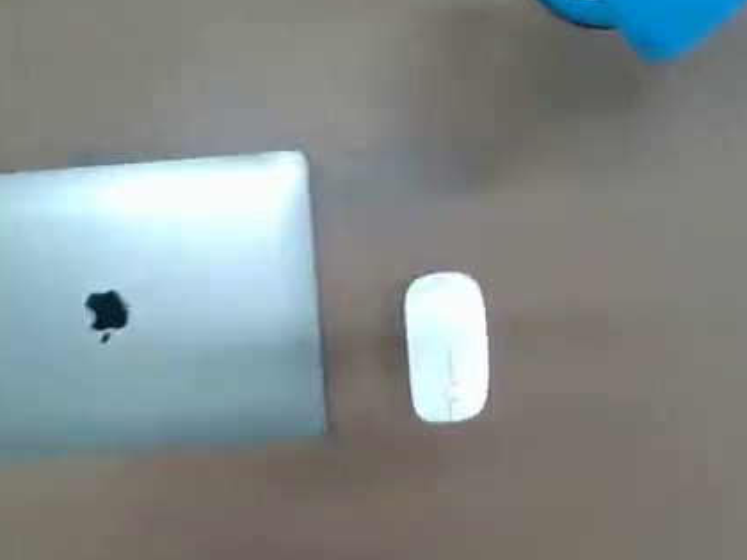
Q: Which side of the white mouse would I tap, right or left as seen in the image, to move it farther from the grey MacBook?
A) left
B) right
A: A
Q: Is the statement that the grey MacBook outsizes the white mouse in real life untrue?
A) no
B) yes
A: A
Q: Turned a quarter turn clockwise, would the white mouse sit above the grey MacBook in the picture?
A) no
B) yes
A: A
